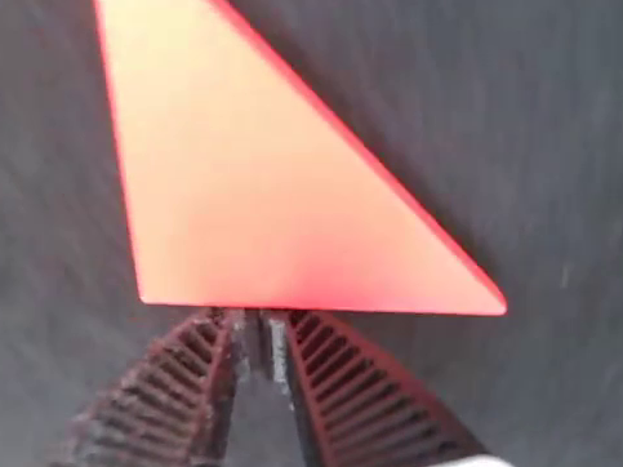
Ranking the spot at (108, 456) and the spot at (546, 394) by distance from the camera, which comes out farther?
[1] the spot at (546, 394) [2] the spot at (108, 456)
[1]
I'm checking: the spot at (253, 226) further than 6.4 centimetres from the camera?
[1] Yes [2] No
[1]
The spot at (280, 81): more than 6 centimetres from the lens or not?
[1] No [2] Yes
[2]
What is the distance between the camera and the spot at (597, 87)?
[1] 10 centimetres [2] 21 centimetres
[1]
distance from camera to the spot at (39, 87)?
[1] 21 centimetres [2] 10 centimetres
[2]
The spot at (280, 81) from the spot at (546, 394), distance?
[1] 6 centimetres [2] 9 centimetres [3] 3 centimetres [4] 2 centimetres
[2]
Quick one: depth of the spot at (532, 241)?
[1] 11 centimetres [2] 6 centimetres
[1]
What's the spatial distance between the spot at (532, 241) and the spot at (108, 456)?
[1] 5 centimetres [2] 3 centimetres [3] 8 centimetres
[3]
